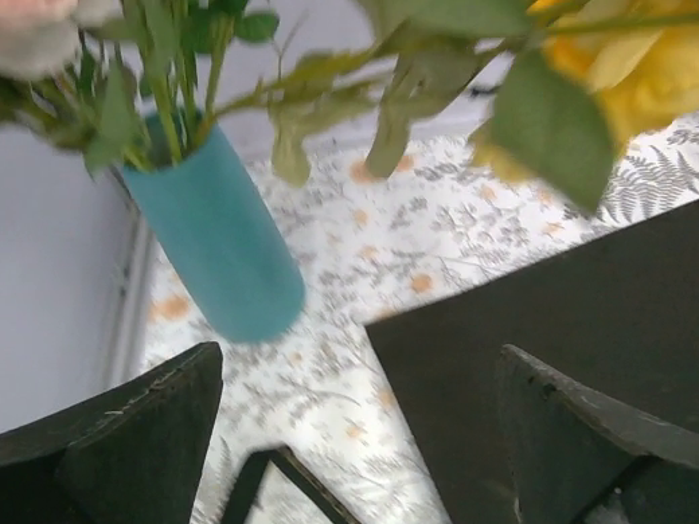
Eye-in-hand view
[INFO] depth reading for point (219, 340): 0.50 m
[INFO] depth reading for point (327, 194): 0.59 m
[INFO] depth reading for point (416, 429): 0.41 m
[INFO] depth reading for point (214, 286): 0.42 m
[INFO] depth reading for point (570, 290): 0.48 m
[INFO] depth reading for point (317, 489): 0.40 m
[INFO] real distance point (416, 429) to point (570, 290): 0.20 m
